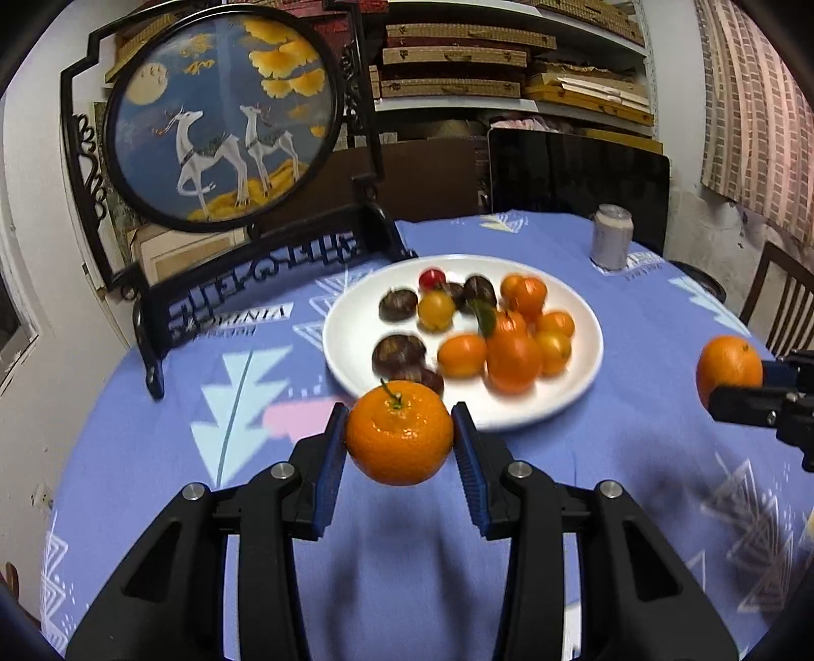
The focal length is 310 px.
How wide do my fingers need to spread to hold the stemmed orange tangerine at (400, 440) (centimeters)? 3.8cm.
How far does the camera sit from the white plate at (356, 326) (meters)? 0.308m.
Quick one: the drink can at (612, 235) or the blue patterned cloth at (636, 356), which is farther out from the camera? The drink can.
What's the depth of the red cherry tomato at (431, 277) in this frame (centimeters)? 34.9cm.
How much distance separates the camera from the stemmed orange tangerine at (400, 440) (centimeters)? 9.9cm.
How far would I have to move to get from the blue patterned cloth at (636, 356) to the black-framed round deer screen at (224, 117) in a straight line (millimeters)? 518mm.
